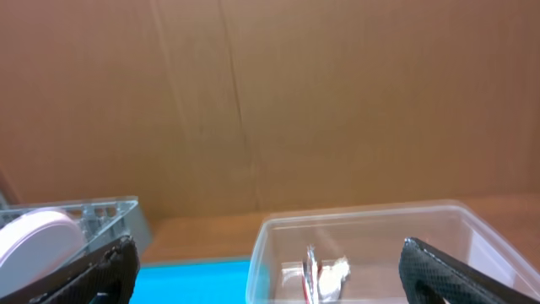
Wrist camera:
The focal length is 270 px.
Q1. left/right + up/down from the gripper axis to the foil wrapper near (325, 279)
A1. To center the foil wrapper near (325, 279) on the tool axis, the gripper moves 3 inches right and 11 inches down.

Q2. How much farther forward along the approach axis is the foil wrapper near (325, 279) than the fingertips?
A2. Looking down the gripper's axis, the fingertips are behind the foil wrapper near (325, 279) by 9 inches.

